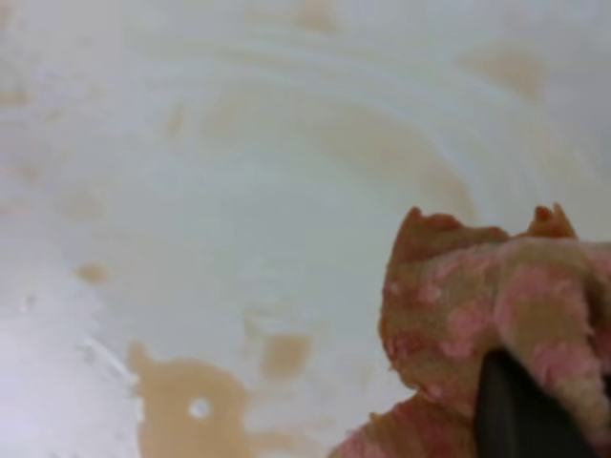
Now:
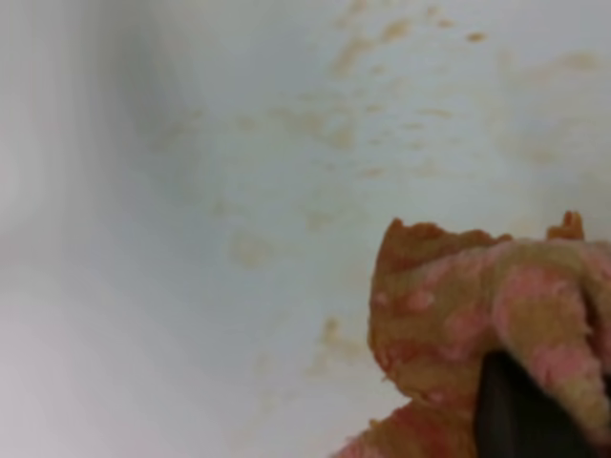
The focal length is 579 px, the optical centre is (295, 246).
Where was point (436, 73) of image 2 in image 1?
[72, 14]
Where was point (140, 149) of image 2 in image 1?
out of view
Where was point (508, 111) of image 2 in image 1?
[137, 23]
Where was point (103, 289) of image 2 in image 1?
out of view
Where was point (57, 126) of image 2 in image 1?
out of view
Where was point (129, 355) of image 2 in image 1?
out of view
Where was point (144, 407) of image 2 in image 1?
out of view
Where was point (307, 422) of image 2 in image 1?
[72, 337]
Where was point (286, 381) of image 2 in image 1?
[47, 312]
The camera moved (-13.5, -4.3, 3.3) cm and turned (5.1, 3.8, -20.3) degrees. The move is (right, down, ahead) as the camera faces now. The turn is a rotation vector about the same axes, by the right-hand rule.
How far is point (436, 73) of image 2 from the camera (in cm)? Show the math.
Match in image 1: (72, 14)
Lens distortion: small
Without the rotation = (72, 14) rotated by (-5.1, -3.8, 20.3) degrees = (122, -1)
Parallax in x = 122 − 436 = -314 px
Pixels from centre = 122 − 295 = -173 px
Depth = (focal length × move right − pixels from centre × move ahead) ÷ parallax = (579 × (-13.5) − (-173) × 3.3) ÷ (-314) = (-7816.5 − (-570.9)) ÷ (-314) = -7245.6 ÷ (-314) = 23.1 cm
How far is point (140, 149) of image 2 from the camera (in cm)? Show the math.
Match in image 1: out of view, so can't triangulate
Depth ≈ 24.4 cm
